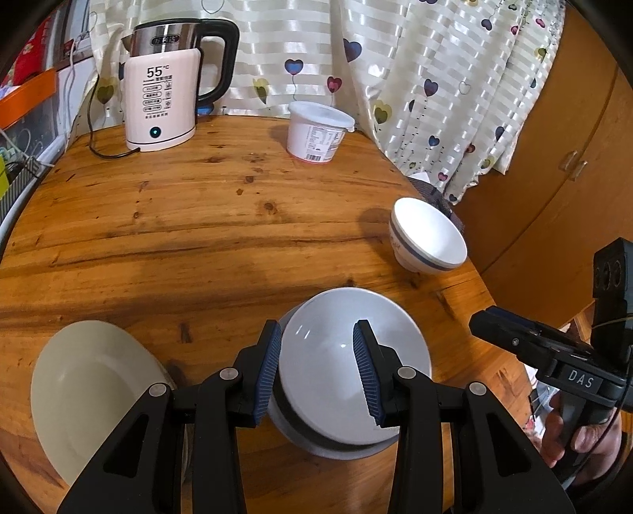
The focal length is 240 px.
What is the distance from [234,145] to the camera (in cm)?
37.8

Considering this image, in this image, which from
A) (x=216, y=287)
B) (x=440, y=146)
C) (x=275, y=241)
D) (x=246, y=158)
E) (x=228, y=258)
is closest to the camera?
(x=216, y=287)

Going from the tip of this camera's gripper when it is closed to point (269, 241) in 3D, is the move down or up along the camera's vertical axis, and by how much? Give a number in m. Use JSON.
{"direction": "up", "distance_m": 0.061}

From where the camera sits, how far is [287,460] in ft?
0.464

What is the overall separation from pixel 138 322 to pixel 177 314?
3.9 centimetres

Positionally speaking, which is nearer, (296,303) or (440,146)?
(296,303)

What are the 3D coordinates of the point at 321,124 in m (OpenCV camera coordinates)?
(0.010, -0.219, 0.333)

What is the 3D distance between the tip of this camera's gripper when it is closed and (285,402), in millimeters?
52

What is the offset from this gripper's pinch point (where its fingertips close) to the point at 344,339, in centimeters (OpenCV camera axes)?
(2.0, 1.6, 2.9)

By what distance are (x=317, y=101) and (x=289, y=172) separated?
0.351 metres

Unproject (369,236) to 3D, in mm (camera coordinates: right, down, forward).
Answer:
(73, -39, 319)

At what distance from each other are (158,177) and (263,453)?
14.02 inches

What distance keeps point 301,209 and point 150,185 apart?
219 mm

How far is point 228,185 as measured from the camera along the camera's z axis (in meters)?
0.305

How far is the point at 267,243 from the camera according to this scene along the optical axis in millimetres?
264

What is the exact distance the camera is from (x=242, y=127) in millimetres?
435

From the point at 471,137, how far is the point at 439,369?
34.02 inches

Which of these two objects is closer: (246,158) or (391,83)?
(246,158)

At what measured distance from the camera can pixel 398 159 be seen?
819 mm

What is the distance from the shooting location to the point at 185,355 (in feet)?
0.555

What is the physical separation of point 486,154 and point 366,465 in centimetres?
99.0

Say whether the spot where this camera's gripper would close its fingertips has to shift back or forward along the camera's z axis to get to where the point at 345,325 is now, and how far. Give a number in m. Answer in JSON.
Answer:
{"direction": "forward", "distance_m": 0.037}

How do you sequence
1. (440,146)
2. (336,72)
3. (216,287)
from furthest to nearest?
(440,146), (336,72), (216,287)

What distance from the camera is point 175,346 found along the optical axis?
0.558ft

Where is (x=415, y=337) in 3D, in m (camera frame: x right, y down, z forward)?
(0.074, 0.053, 0.164)

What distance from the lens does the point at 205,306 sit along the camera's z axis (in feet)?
0.657

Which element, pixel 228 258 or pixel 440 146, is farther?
pixel 440 146
